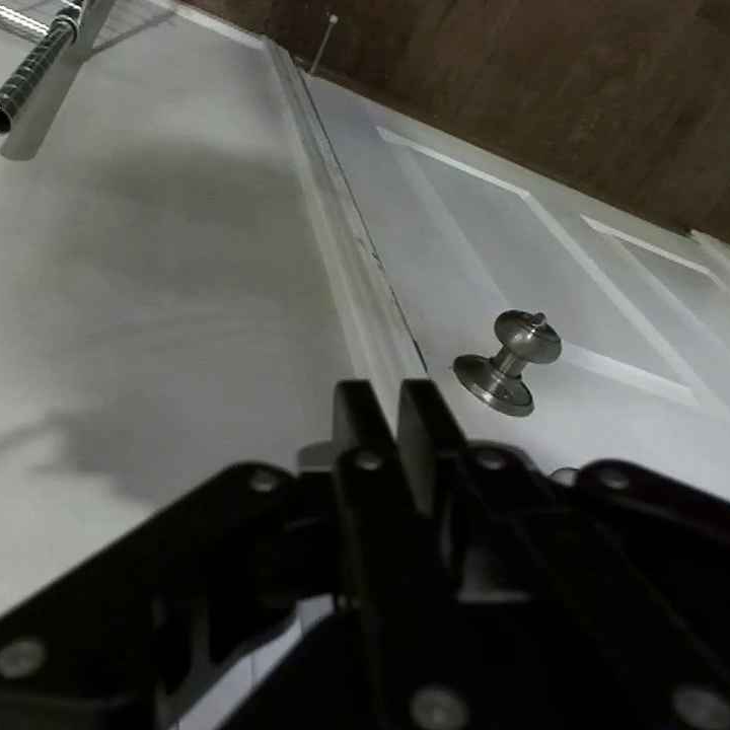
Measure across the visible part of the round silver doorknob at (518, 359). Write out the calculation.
Physical size ≈ 7.4 cm
Opposite edges: (480, 398), (551, 327)
Apparent size = √((551 - 480)² + (398 - 327)²) = 100 px
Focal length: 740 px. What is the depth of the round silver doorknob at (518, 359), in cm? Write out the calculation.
Distance from the camera = focal length × physical size / apparent size = 740 × 7.4 / 100 = 54.8 cm
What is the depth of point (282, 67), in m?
1.242
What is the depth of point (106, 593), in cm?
9.5
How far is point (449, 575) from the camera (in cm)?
9.3
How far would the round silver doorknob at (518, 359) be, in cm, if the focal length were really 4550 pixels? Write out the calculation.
Distance from the camera = focal length × physical size / apparent size = 4550 × 7.4 / 100 = 336.7 cm
